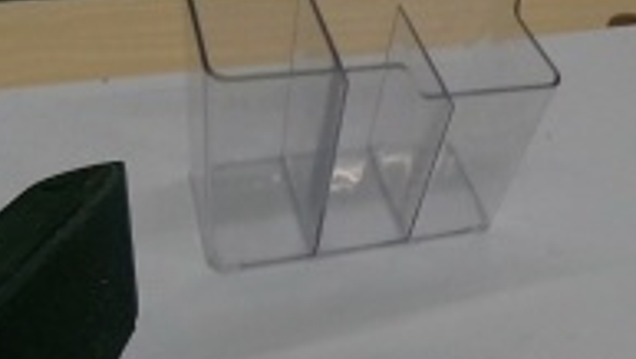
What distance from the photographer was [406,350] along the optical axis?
0.274 m

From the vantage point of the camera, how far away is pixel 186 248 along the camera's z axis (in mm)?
295

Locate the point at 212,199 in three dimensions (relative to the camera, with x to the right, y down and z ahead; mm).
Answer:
(-38, 7, 263)

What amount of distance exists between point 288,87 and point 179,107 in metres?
0.135

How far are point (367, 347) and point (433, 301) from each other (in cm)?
3.6

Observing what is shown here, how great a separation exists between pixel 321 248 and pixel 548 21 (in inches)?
10.18

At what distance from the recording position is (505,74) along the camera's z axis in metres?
0.279

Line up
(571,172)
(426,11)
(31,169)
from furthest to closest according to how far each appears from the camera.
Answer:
(571,172), (31,169), (426,11)

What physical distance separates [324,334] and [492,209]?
0.306ft

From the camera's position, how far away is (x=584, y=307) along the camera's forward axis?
29.5cm

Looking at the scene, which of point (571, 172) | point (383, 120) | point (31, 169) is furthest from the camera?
point (571, 172)

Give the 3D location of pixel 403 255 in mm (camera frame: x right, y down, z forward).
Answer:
(37, 32, 303)

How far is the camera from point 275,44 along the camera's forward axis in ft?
0.915

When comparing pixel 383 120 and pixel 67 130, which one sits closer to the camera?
pixel 383 120

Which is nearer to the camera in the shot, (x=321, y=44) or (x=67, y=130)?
(x=321, y=44)

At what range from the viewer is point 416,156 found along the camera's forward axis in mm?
269

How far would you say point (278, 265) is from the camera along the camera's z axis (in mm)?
294

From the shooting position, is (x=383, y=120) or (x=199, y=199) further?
(x=199, y=199)

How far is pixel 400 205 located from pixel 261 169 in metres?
0.065

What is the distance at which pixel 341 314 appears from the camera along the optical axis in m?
0.282

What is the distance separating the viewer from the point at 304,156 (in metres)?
0.254

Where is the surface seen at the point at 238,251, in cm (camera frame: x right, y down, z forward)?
(-3.1, 2.9, 28.7)

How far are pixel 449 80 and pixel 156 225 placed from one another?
0.137 metres
